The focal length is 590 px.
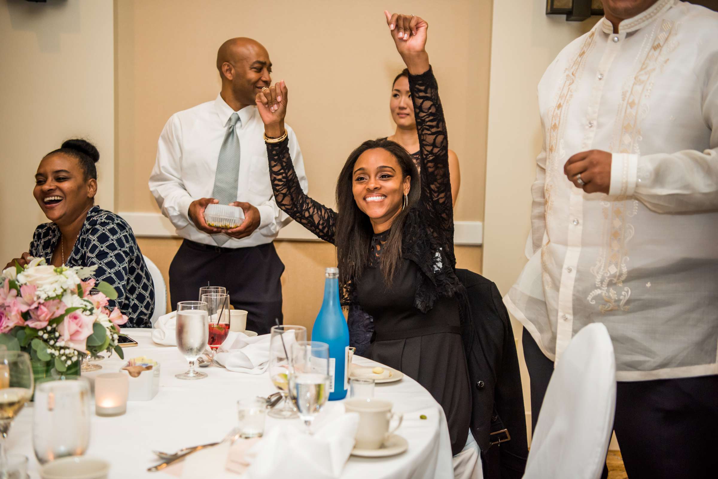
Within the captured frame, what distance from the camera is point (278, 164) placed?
7.14 ft

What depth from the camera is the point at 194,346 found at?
4.24 ft

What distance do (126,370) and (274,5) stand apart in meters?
2.78

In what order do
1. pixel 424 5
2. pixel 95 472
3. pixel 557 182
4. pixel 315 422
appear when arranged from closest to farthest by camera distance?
pixel 95 472, pixel 315 422, pixel 557 182, pixel 424 5

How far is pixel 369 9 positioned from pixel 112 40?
1461 mm

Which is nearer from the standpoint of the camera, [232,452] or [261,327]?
[232,452]

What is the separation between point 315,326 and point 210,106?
76.0 inches

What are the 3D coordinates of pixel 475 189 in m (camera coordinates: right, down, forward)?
(0.68, -0.29, 3.46)

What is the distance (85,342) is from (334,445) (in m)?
0.60

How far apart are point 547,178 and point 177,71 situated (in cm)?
255

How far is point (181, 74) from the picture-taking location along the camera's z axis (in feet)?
11.3

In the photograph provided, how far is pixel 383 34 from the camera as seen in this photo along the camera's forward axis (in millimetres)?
3436

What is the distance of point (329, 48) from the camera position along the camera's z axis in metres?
3.44

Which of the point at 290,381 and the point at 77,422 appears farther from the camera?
the point at 290,381

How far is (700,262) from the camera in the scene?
1336 millimetres

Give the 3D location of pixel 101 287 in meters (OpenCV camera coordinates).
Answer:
(-0.56, 0.11, 1.30)

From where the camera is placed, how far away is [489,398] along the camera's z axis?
1854 millimetres

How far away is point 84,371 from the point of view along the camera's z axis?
1341 millimetres

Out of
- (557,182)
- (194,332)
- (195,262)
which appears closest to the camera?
(194,332)

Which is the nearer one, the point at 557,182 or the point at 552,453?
the point at 552,453

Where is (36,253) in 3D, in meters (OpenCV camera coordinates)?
(-1.31, 0.06, 2.41)

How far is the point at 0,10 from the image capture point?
3.32 metres

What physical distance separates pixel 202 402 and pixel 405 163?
1.15 meters
